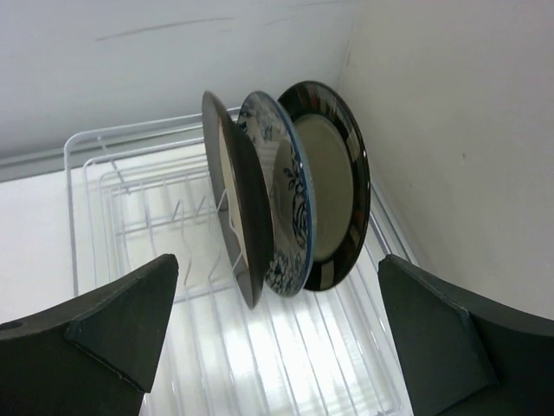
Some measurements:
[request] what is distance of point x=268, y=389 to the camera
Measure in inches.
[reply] 15.2 in, roughly.
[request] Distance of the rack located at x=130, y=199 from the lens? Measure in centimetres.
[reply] Around 47.8 cm.
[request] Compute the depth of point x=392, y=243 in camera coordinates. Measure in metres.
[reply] About 0.503 m from the camera.
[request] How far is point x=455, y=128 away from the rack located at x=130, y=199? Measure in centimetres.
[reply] Just about 43.1 cm.
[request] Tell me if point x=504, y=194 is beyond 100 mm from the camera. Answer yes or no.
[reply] yes
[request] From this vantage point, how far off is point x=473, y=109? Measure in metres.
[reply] It's 0.360 m away.
